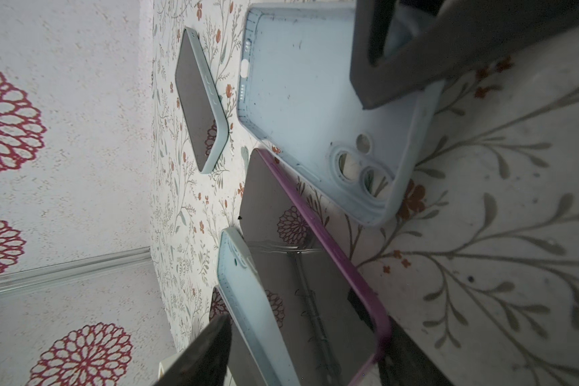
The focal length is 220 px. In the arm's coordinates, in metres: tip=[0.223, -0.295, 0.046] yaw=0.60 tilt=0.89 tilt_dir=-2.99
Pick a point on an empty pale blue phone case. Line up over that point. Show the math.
Empty pale blue phone case: at (330, 104)
Where the gripper would land: (345, 300)
Gap right in the picture ≈ -0.014 m
Gap up in the picture ≈ 0.092 m
Picture right, in the arm's axes = (cos(yaw), sin(yaw)) = (cos(0.60), sin(0.60)) = (0.825, 0.565)
Picture up, in the arm's axes = (-sin(yaw), cos(yaw)) = (-0.565, 0.825)
Move = gap right · picture right + gap up · picture up = -0.014 · (0.825, 0.565) + 0.092 · (-0.565, 0.825) = (-0.064, 0.068) m
Goal = tip + move = (0.223, -0.295) + (-0.064, 0.068) = (0.159, -0.227) m
Distance to move = √((-0.064)² + 0.068²) = 0.093 m
Already lined up (within 0.02 m)? 0.093 ≥ 0.02, so no
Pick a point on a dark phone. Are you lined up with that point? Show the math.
Dark phone: at (295, 260)
Where the gripper would land: (345, 300)
Gap right in the picture ≈ -0.041 m
Gap up in the picture ≈ 0.007 m
Picture right, in the arm's axes = (cos(yaw), sin(yaw)) = (cos(0.60), sin(0.60)) = (0.825, 0.565)
Picture up, in the arm's axes = (-sin(yaw), cos(yaw)) = (-0.565, 0.825)
Move = gap right · picture right + gap up · picture up = -0.041 · (0.825, 0.565) + 0.007 · (-0.565, 0.825) = (-0.038, -0.017) m
Goal = tip + move = (0.223, -0.295) + (-0.038, -0.017) = (0.185, -0.312) m
Distance to move = √((-0.038)² + (-0.017)²) = 0.042 m
Lined up (within 0.02 m)? 0.042 ≥ 0.02, so no
